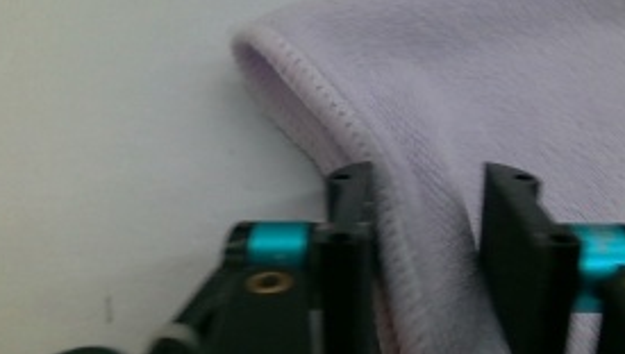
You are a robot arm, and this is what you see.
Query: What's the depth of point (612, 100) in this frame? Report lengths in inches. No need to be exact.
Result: approximately 5 in
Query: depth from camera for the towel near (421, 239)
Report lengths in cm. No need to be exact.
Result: approximately 9 cm
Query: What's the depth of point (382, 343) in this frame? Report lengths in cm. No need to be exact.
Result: approximately 8 cm
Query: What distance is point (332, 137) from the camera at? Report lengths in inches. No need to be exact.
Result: approximately 4 in
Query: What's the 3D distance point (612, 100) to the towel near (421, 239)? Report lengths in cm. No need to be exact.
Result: approximately 9 cm
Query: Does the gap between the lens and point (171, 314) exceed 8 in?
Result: no
